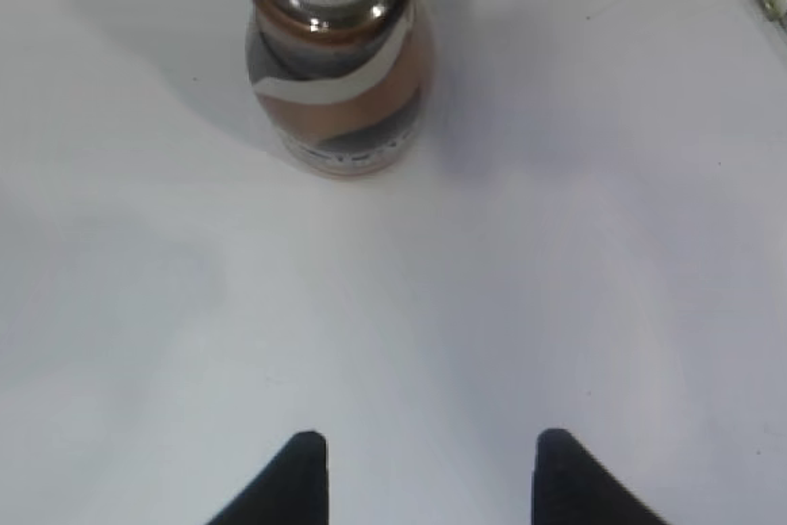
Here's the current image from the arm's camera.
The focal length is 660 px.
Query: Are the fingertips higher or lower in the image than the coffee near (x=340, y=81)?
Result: lower
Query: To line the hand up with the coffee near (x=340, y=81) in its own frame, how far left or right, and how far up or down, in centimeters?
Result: 2.4 centimeters left, 6.4 centimeters up
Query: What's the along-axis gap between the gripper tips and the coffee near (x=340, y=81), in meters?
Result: 0.084 meters
